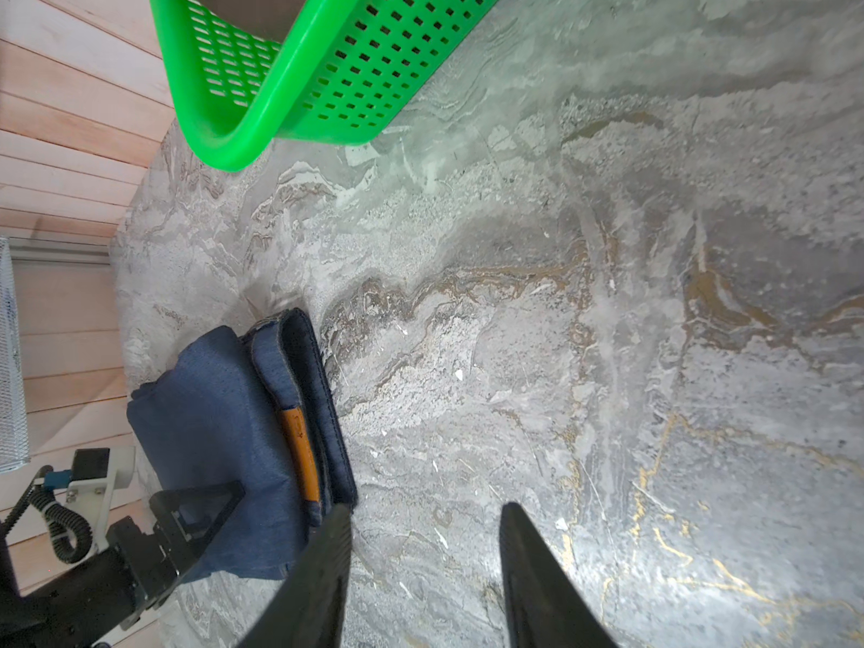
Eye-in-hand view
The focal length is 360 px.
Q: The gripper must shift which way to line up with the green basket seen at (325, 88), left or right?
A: Left
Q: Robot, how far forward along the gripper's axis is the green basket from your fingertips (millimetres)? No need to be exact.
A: 138mm
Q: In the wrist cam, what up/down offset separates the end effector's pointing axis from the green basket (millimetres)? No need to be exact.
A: 101mm up
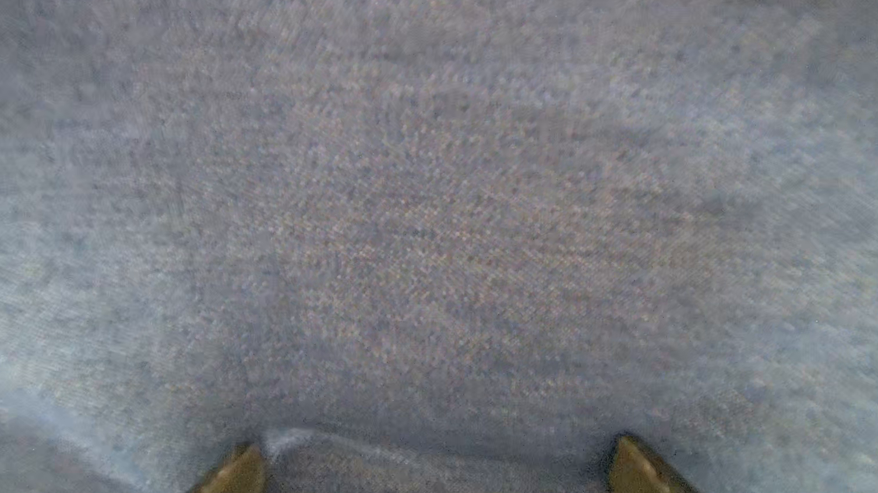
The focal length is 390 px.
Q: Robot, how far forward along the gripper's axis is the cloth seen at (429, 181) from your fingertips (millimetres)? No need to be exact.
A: 21mm
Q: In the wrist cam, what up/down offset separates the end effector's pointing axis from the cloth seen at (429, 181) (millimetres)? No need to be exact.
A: 59mm up
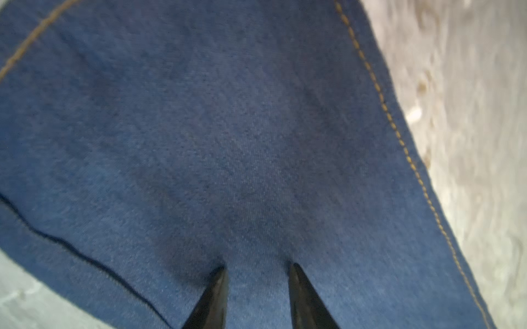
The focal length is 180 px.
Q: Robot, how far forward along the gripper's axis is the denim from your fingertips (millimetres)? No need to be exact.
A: 14mm
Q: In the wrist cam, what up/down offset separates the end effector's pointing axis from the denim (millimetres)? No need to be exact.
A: 63mm up
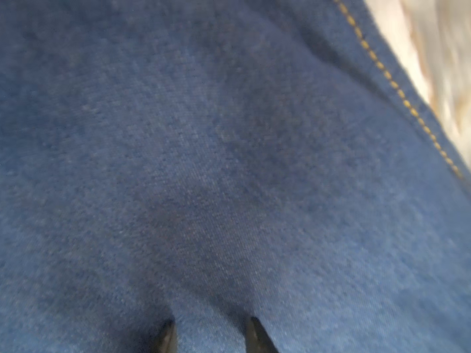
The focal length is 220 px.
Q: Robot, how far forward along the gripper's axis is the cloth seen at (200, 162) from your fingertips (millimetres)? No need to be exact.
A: 19mm
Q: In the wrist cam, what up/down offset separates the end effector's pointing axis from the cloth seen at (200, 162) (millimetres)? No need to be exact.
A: 63mm up
